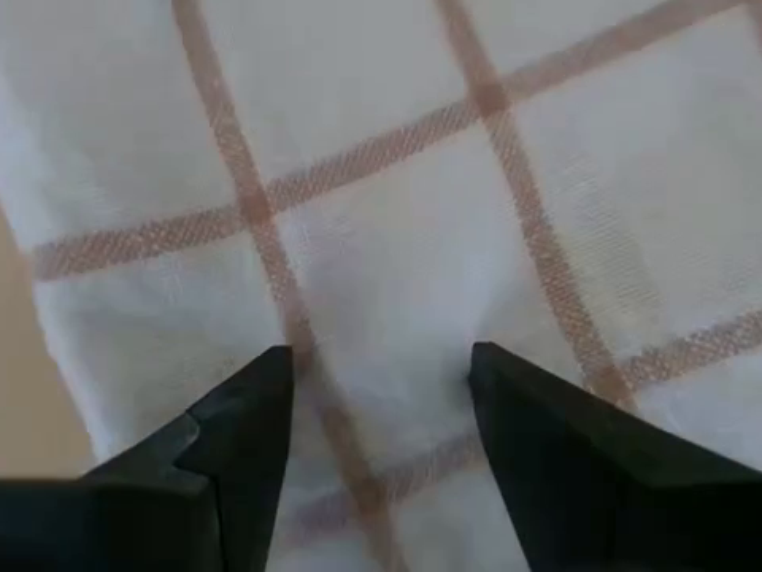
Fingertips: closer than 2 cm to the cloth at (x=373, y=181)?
no
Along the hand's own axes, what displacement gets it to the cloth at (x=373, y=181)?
left 0.2 cm, up 3.7 cm, forward 1.9 cm
